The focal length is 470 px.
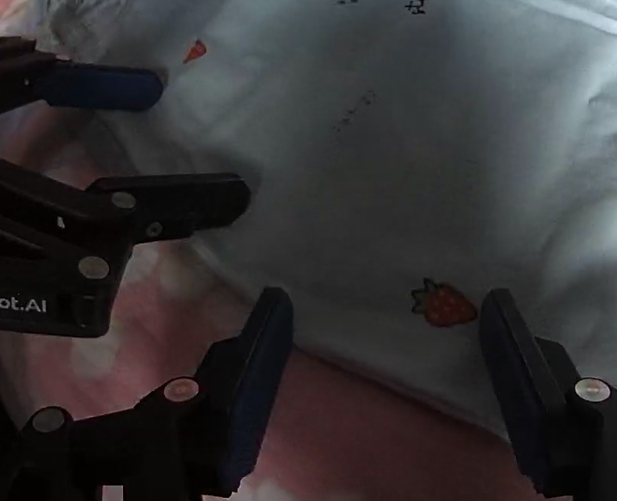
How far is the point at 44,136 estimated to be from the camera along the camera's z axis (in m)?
0.201

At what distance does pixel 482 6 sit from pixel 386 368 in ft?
0.445

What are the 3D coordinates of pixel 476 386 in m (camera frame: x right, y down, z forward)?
(0.038, 0.033, 0.102)

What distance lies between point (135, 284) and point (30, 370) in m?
0.051

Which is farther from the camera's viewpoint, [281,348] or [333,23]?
[333,23]

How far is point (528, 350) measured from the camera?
8.5cm

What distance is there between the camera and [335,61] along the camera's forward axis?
0.550 feet

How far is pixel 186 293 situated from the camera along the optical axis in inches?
5.37

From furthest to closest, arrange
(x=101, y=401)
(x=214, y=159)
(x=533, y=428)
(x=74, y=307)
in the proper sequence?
1. (x=214, y=159)
2. (x=101, y=401)
3. (x=74, y=307)
4. (x=533, y=428)

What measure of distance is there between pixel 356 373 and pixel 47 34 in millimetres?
259

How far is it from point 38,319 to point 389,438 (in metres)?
0.083

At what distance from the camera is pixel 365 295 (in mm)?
123

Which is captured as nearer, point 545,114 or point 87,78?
point 545,114

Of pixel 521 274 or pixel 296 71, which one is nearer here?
pixel 521 274

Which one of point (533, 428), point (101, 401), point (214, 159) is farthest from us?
point (214, 159)

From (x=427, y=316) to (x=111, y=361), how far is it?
0.091m

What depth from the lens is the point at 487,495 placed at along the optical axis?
0.089 m

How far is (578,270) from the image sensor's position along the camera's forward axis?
107mm

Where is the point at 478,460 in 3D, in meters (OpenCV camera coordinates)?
(0.035, 0.048, 0.094)

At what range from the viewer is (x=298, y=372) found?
11.5cm

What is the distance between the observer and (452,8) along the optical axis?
0.513ft

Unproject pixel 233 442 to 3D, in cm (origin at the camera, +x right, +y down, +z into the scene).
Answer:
(-1.3, 3.2, 7.5)

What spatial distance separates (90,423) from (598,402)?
0.089 m
